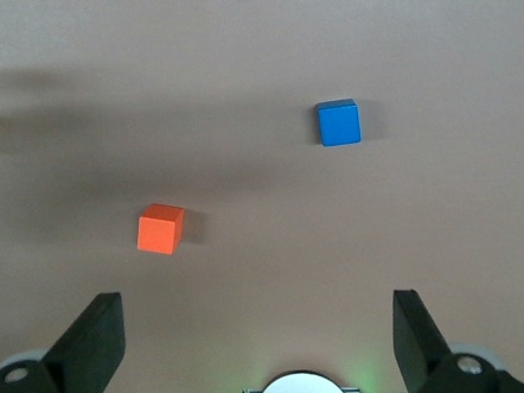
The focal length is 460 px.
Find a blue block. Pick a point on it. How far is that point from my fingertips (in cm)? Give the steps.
Where the fingertips would meet: at (258, 298), depth ≈ 16.4 cm
Blue block: at (337, 116), depth ≈ 57.8 cm
Ahead = object depth − fingertip depth = 57.8 − 16.4 = 41.4 cm
Right of the fingertips ≈ 7.2 cm
Down from the fingertips ≈ -7.8 cm
Distance = √(ahead² + right² + down²) = √(41.4² + 7.2² + (-7.8)²) = 42.7 cm
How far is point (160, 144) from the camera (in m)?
0.646
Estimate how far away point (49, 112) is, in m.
0.642
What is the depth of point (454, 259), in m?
0.668
